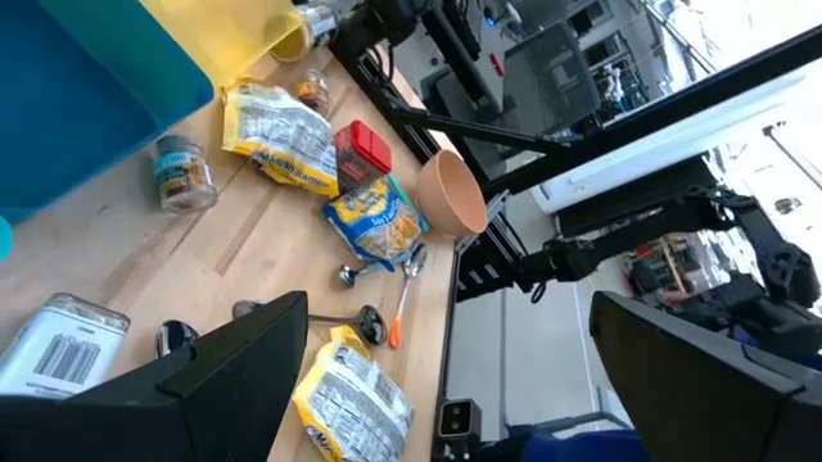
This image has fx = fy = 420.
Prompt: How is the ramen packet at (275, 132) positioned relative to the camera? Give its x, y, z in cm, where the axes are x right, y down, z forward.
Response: [-13.7, -10.1, 41.0]

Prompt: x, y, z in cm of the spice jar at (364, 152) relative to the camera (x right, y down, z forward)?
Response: [-5.6, -9.4, 46.9]

